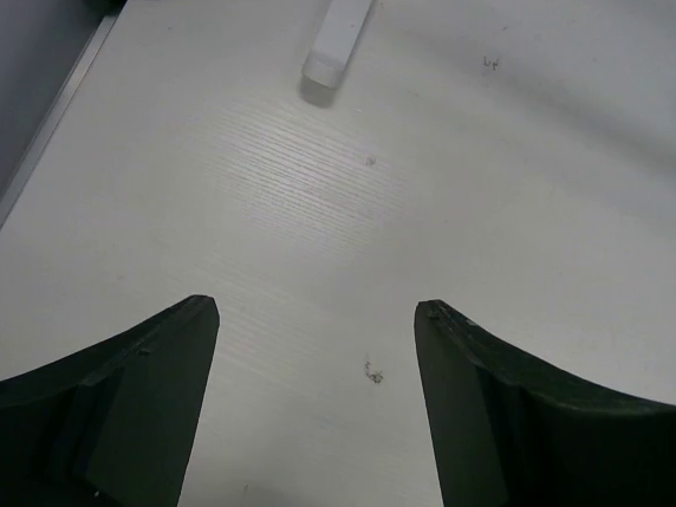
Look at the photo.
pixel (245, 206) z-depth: 334 millimeters.
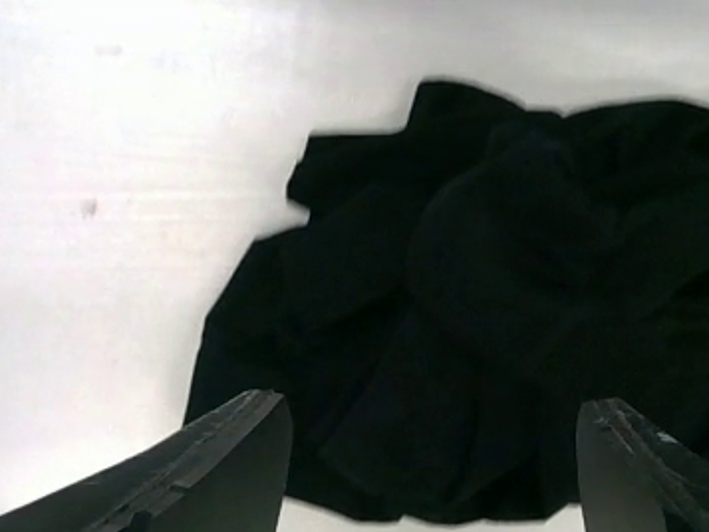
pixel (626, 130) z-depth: 337 millimeters.
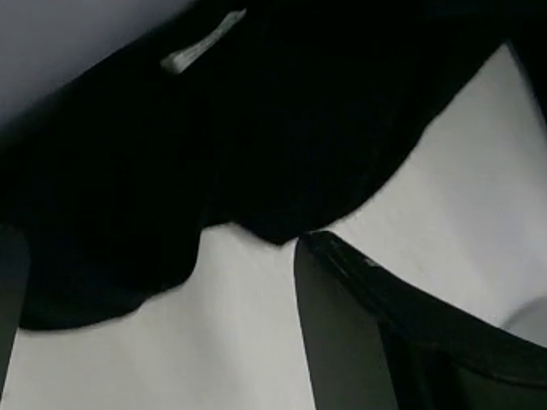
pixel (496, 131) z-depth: 261 millimeters.
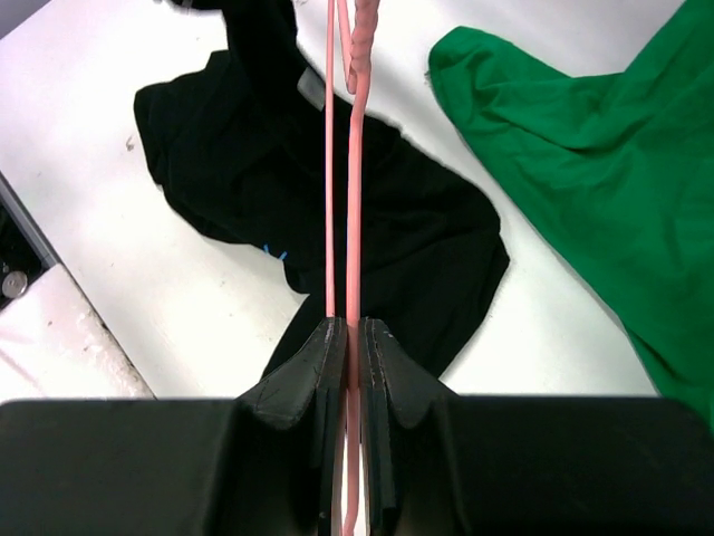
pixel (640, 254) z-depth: 366 millimeters.
